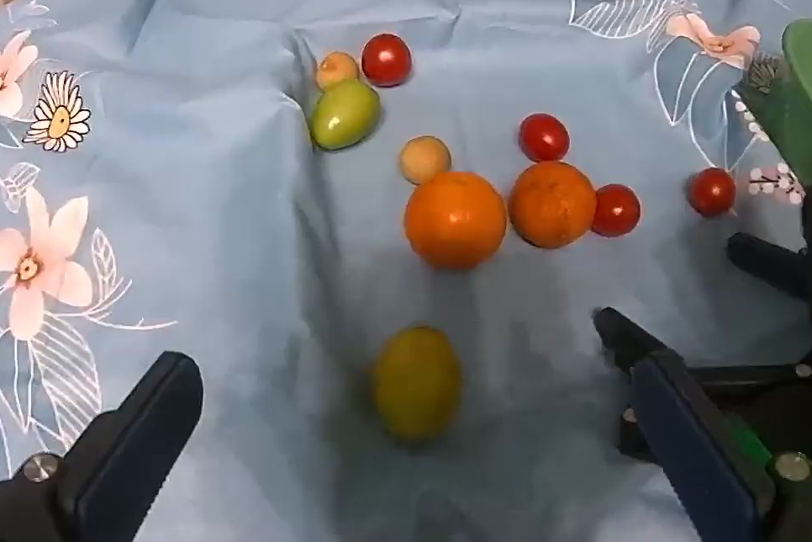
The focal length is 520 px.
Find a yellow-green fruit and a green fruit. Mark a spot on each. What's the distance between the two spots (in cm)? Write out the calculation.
Yellow-green fruit: pixel (419, 379), depth ≈ 18.4 cm
Green fruit: pixel (344, 114), depth ≈ 26.9 cm
Gap across the image ≈ 12.1 cm
Depth gap = 26.9 - 18.4 = 8.5 cm
Total distance = sqrt(gap across the image^2 + depth gap^2) = sqrt(12.1^2 + 8.5^2) = 14.8 cm
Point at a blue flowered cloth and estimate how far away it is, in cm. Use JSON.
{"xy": [119, 189], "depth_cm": 25.5}
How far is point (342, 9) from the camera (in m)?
0.326
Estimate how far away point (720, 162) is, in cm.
29.1
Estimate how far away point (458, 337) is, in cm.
22.3
